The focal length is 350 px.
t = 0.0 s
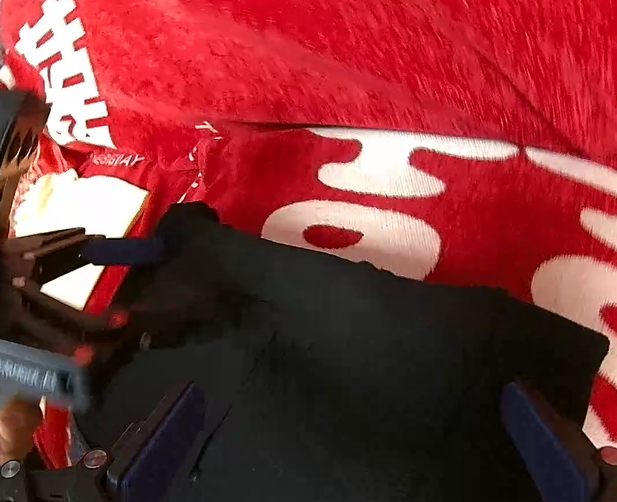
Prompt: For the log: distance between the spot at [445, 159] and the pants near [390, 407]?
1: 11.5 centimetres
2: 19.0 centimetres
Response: 2

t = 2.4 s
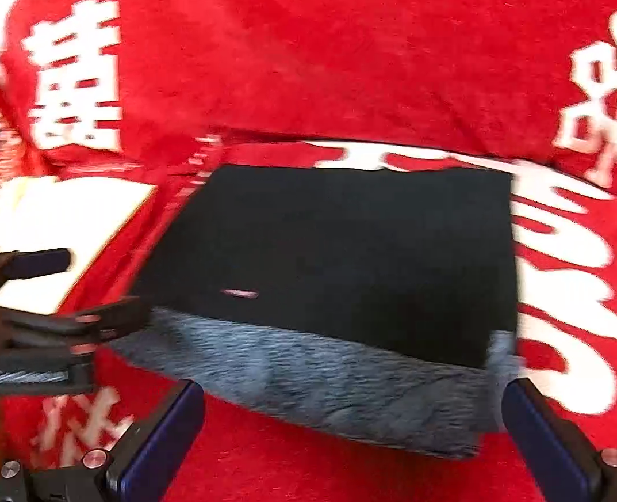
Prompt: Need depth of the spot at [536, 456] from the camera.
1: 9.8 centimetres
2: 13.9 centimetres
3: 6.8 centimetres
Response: 3

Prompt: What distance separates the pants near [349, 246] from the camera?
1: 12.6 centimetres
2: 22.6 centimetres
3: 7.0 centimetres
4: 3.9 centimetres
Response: 2

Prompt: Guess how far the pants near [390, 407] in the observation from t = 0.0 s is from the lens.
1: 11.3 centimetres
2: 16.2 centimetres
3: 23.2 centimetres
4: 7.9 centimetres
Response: 1

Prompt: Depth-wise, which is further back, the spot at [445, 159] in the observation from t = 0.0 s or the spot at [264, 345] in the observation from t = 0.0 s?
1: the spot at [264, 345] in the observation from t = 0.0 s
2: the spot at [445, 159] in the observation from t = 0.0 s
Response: 2

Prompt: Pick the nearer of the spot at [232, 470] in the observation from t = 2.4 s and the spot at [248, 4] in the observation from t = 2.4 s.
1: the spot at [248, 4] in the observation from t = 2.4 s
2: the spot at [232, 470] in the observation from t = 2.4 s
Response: 2

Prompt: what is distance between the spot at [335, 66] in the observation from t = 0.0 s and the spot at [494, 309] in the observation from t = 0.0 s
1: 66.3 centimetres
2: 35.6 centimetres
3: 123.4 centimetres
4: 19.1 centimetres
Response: 4

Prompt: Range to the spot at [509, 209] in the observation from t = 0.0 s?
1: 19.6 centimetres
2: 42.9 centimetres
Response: 1

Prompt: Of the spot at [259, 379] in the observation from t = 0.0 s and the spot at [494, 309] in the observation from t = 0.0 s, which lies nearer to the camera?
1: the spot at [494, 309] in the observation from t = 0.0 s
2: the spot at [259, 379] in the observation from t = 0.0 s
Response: 1

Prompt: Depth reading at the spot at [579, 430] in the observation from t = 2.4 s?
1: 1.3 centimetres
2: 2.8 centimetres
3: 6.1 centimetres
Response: 3

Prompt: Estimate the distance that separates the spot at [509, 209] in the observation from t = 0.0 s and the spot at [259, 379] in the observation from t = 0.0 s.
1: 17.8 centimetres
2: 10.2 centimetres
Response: 1

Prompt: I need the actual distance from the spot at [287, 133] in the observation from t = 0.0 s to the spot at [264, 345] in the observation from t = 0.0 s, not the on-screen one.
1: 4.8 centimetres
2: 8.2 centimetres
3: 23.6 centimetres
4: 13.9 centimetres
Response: 3

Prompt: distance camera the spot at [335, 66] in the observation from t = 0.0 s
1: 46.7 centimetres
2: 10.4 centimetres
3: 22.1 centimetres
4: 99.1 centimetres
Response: 3

